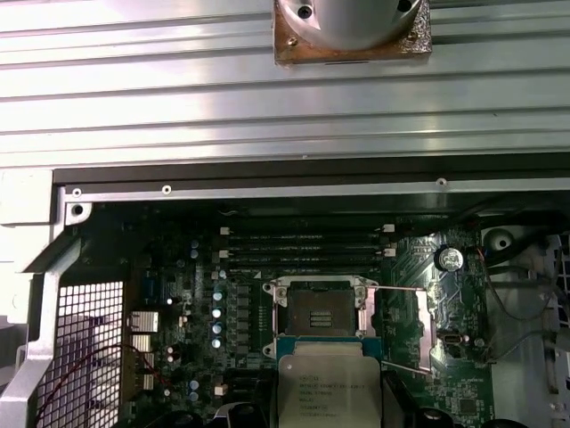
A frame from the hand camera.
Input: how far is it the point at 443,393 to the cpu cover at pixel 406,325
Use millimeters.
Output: Around 63 millimetres.
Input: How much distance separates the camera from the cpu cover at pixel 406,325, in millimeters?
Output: Around 305 millimetres.
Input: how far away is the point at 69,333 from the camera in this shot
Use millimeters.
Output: Around 227 millimetres.
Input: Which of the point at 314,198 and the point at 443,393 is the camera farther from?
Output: The point at 443,393.
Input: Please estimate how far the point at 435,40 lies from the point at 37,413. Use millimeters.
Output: Around 436 millimetres.
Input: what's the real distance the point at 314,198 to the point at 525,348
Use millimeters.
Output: Around 264 millimetres.
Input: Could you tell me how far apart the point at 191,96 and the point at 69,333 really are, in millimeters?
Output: Around 249 millimetres.
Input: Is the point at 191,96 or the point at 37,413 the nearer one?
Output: The point at 37,413.
